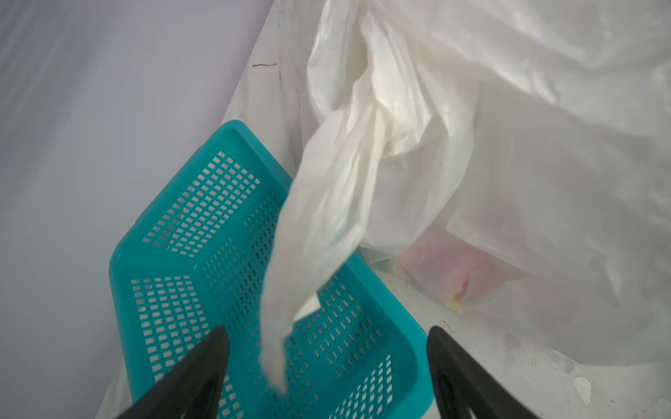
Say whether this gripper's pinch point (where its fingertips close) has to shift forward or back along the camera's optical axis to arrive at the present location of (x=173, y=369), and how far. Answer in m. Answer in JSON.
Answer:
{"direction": "back", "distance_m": 0.022}

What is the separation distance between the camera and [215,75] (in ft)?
1.617

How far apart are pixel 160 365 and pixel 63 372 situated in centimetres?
24.9

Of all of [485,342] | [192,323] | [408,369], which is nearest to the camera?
[408,369]

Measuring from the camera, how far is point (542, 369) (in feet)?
0.684

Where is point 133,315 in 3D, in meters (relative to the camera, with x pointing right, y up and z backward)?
(-0.240, -0.125, -0.288)

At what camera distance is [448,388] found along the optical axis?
81 mm

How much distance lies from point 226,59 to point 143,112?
8.16 inches

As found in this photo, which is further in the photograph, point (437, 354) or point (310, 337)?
point (310, 337)

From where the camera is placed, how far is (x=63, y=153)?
325 millimetres

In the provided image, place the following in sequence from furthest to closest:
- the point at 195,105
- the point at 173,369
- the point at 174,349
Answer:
1. the point at 195,105
2. the point at 174,349
3. the point at 173,369

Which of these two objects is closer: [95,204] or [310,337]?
[310,337]

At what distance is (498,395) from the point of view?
0.203 ft

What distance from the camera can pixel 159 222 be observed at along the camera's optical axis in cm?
33.5

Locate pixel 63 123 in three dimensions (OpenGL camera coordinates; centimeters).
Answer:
(-36.3, 10.7, -32.1)

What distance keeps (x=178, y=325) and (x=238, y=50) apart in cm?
52.0

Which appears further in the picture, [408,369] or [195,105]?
[195,105]

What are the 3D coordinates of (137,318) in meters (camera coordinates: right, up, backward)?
(-0.235, -0.129, -0.288)

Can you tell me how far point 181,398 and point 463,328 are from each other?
256mm

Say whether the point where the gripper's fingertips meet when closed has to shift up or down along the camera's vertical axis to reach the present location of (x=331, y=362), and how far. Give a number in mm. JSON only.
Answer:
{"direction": "down", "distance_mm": 120}

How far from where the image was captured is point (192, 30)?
0.440 metres

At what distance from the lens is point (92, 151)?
35.0 cm

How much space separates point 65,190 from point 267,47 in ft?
1.403

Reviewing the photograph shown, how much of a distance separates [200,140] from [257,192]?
208mm

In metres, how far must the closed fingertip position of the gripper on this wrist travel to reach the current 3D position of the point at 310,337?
0.224

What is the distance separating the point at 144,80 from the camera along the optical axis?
15.34 inches

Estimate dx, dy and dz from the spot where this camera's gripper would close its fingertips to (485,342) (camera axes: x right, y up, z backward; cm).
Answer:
(15.3, -7.3, -13.5)
